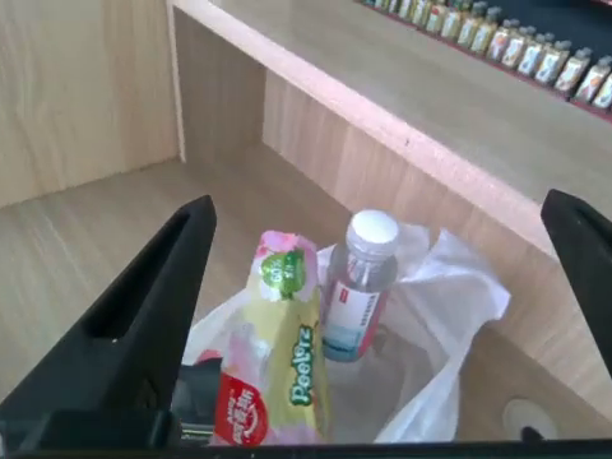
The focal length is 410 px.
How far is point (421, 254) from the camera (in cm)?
34.4
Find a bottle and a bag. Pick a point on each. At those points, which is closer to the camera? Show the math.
Bottle: pixel (364, 260), depth ≈ 31.5 cm
Bag: pixel (394, 389), depth ≈ 40.4 cm
Comparison: 31.5 < 40.4
Closer to the camera: bottle
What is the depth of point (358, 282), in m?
0.325
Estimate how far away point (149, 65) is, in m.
0.536
